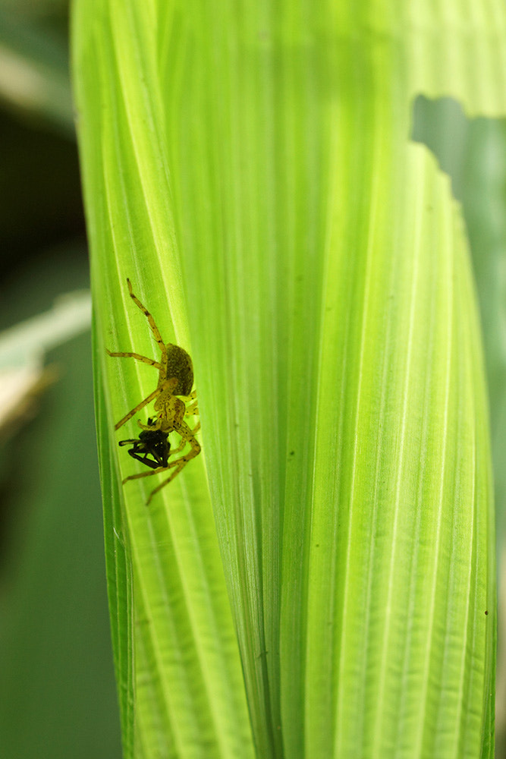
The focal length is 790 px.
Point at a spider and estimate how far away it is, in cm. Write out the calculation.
Position in the image: (163, 410)
Edge pixels: (128, 279), (149, 502)
Span in the image = sqrt((149 - 128)^2 + (502 - 279)^2) = 224 px
True span ≈ 3.1 cm
Distance from the camera = focal length * true span / span in the image = 790 * 3.1 / 224 = 10.9 cm
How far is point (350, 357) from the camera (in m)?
0.098
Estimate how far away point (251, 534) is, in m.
0.097
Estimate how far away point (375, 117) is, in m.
0.097
